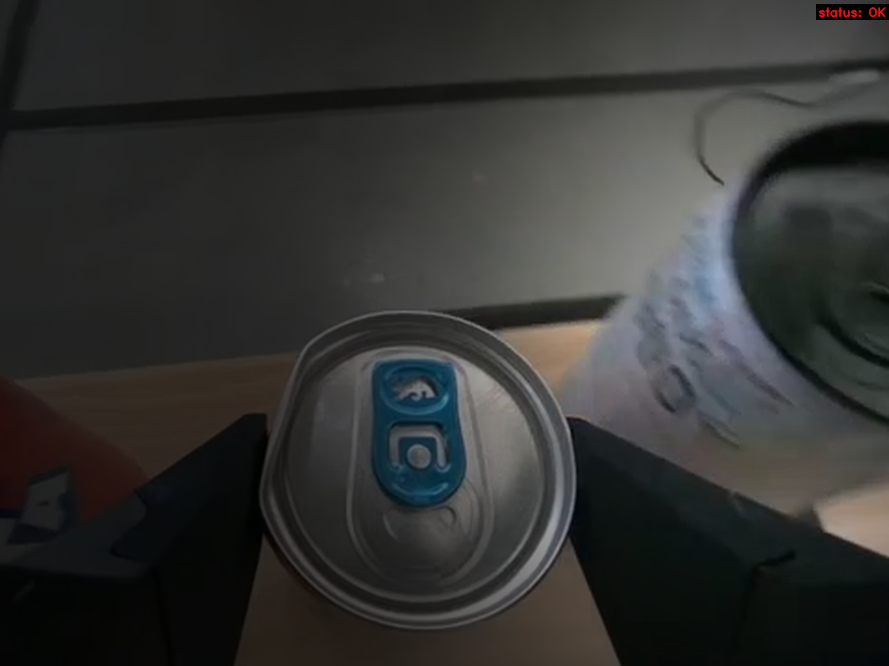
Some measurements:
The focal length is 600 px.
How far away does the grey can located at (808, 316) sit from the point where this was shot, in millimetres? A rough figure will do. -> ~87 mm
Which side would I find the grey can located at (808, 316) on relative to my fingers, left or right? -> right
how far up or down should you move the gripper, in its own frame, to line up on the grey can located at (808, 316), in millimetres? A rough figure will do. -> up by 29 mm
